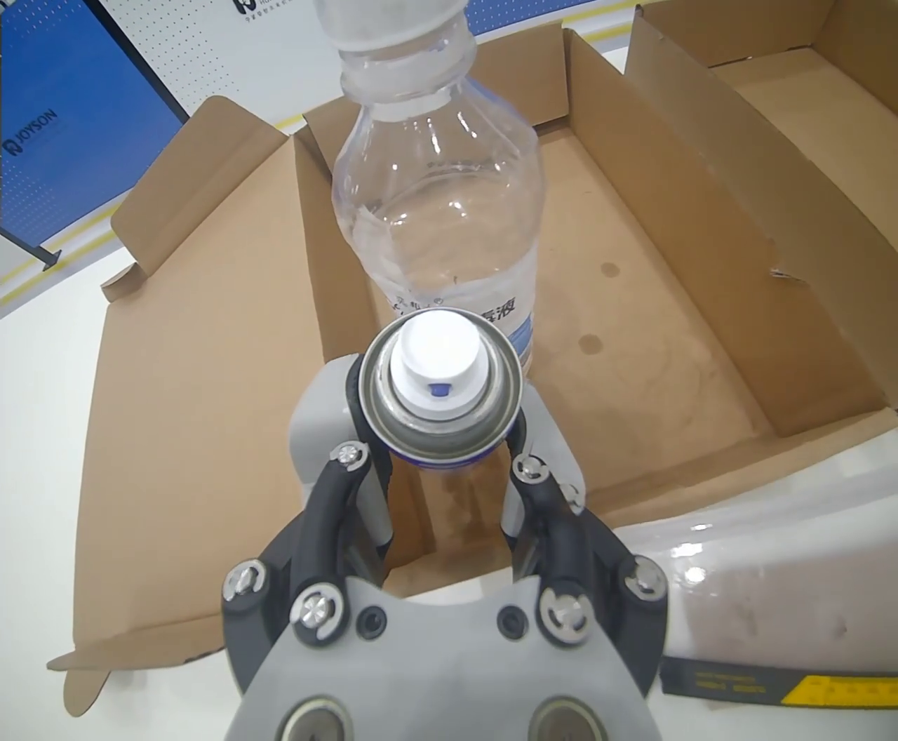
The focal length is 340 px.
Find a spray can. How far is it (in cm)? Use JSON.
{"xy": [440, 379], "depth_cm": 8.7}
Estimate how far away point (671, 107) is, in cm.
23.1
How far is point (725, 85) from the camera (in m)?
0.179
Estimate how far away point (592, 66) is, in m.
0.218
